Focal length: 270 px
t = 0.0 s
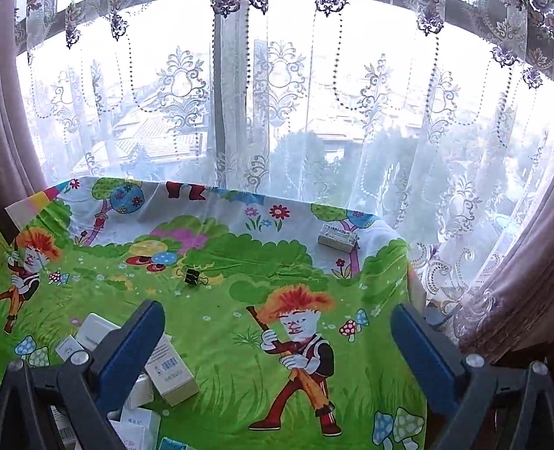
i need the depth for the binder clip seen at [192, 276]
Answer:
around 0.464 meters
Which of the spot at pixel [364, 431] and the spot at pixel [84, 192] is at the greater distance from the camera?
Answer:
the spot at pixel [84, 192]
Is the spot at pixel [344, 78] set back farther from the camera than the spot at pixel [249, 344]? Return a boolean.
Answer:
true
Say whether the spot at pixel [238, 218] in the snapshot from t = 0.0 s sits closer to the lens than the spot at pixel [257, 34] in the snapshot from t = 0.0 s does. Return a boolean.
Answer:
false
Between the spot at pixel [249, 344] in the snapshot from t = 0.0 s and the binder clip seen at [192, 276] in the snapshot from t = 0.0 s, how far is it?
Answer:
around 0.163 meters
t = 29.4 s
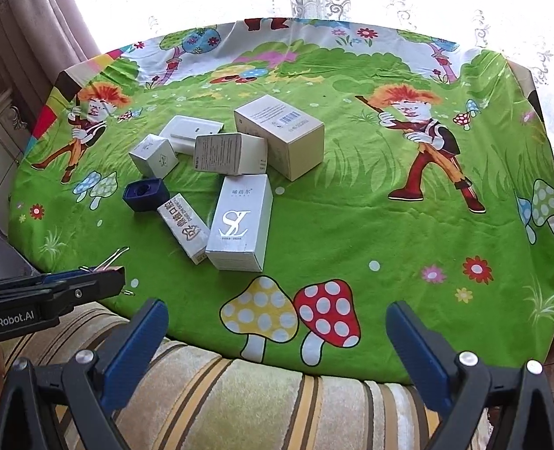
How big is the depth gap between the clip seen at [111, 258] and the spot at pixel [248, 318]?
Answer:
around 0.049 meters
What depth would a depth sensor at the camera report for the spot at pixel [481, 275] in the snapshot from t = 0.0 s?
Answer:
around 0.744 meters
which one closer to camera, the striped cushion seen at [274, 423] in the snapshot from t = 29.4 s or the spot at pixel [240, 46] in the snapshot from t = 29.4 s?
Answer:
the striped cushion seen at [274, 423] in the snapshot from t = 29.4 s
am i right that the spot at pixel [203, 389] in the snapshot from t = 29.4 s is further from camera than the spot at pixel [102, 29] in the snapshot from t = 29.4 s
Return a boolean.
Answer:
false
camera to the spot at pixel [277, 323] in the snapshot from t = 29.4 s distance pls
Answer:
around 0.205 meters
